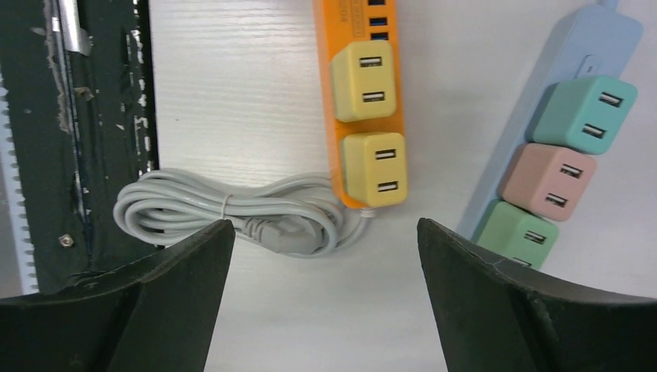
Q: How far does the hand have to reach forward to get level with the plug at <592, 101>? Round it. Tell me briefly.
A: 7 centimetres ahead.
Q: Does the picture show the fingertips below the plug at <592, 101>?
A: Yes.
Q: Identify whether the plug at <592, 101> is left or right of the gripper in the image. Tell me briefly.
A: Should be right.
